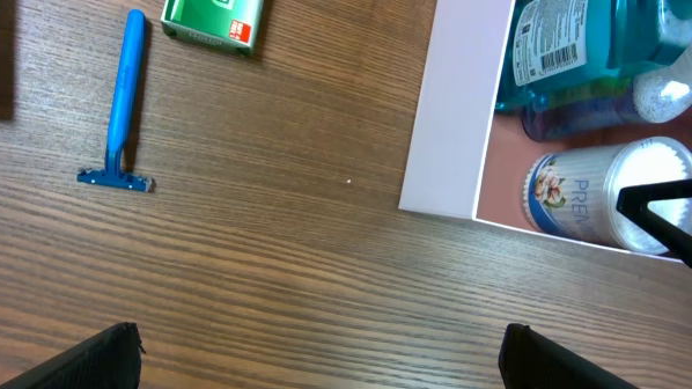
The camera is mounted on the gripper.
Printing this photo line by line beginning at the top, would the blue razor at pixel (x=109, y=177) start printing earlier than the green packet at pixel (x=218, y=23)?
No.
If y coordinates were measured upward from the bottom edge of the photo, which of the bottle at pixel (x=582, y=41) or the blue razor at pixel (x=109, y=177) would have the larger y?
The bottle.
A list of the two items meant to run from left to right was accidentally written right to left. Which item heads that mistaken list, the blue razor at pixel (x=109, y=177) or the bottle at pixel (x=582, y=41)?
The bottle.
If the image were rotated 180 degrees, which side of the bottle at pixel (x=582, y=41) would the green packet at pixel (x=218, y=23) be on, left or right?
Right.
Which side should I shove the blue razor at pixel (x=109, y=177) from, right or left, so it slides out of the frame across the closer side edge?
Right.
